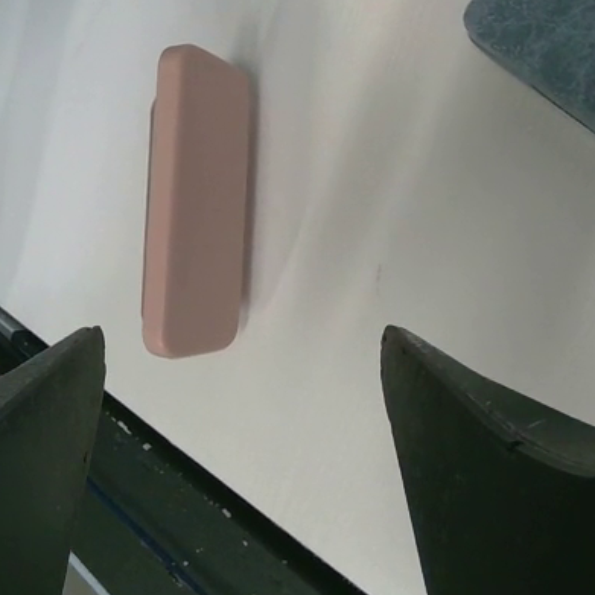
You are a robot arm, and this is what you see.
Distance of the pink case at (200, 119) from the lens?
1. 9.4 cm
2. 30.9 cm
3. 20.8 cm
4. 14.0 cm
2

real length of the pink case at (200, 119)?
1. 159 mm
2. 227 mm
1

